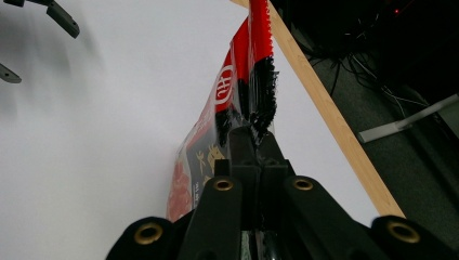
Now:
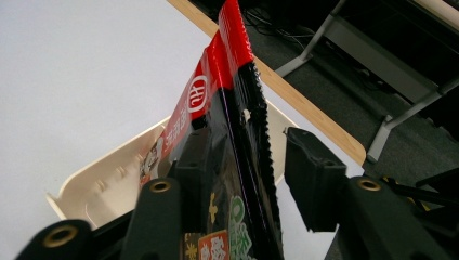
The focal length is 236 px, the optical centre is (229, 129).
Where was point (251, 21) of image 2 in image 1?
[354, 67]
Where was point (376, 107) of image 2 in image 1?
out of view
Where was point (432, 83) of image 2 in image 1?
out of view
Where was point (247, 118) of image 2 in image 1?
on the gripper
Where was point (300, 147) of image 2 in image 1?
on the gripper
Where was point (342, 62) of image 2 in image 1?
[446, 143]
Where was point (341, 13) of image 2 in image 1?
out of view
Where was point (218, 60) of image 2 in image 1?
moved
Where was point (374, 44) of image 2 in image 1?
out of view
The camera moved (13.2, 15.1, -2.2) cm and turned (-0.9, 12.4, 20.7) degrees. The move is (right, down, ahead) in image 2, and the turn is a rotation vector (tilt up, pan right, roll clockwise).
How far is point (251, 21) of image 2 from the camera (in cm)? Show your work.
Match in image 1: (354, 67)
Lens distortion: small
Without the rotation = (354, 67) rotated by (0.9, -12.4, -20.7) degrees = (268, 39)
Parallax in y = 39 - 21 = 18 px
Pixels from centre = 39 - 129 = -90 px
Depth = (focal length · move down - pixels from centre · move ahead) / parallax = (236 · 15.1 - (-90) · (-2.2)) / 18 = (3563.6 - 198) / 18 = 3365.6 / 18 = 187.0 cm
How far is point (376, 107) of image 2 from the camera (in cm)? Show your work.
Match in image 1: out of view, so can't triangulate
Depth ≈ 178.9 cm
